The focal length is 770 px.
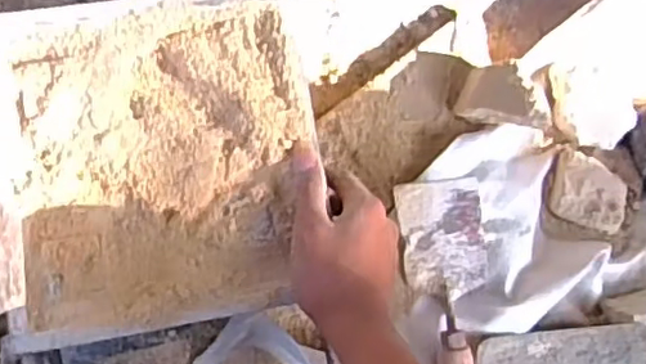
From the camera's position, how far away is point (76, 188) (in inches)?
20.11

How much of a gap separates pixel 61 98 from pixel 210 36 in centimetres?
11.2

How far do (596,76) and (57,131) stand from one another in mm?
478

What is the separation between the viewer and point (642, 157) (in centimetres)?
73.4

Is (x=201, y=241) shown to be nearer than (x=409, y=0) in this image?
Yes

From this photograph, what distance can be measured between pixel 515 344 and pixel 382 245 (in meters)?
0.216

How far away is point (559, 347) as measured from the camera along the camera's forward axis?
696mm

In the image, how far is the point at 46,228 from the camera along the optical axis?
0.509 metres

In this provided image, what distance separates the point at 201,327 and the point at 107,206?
0.162 m

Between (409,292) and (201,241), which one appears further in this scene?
(409,292)

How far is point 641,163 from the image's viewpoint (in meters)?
0.740

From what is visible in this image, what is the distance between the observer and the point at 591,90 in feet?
2.361

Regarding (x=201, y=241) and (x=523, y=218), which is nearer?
(x=201, y=241)

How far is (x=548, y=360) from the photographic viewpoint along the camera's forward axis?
2.283 ft

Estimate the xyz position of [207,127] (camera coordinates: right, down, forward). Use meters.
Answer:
(-0.082, -0.038, 0.539)

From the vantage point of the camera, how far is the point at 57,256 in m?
0.498

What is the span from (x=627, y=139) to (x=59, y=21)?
528mm

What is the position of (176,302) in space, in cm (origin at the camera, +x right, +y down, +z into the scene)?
(-9.8, 8.1, 51.1)

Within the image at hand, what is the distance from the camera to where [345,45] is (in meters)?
0.701

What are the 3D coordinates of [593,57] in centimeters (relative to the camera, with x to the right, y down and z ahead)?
(24.2, -11.2, 71.4)

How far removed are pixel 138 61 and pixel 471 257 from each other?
330 millimetres
